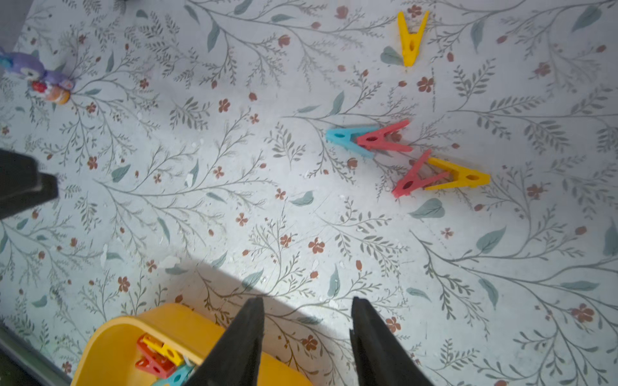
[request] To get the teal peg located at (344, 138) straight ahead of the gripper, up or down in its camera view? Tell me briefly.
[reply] Looks like up.
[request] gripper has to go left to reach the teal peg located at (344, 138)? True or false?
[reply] false
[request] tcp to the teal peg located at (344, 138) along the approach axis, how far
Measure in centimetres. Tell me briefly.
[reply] Approx. 16.8 centimeters.
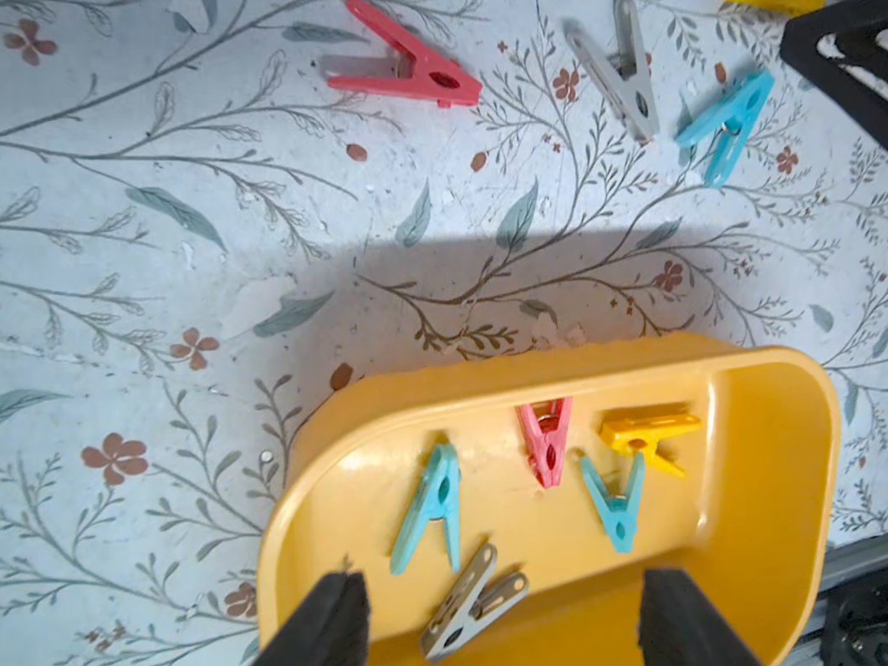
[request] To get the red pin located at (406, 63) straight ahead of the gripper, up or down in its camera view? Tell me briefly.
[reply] Looks like up.
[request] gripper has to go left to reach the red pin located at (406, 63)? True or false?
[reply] true
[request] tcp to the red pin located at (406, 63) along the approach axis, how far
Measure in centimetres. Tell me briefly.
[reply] Approx. 16.5 centimeters.
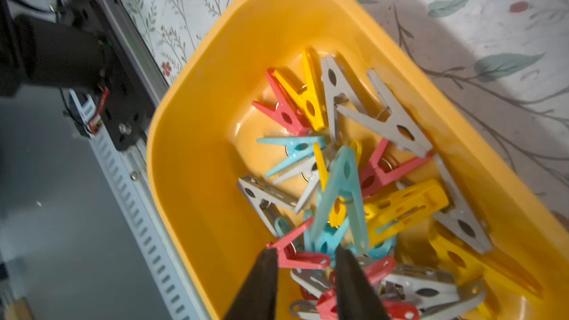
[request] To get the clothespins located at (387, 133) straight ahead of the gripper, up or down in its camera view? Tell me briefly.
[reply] Looks like up.
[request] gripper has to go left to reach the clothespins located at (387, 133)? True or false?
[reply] false
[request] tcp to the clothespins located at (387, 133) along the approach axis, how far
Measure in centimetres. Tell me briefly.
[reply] Approx. 6.1 centimeters.
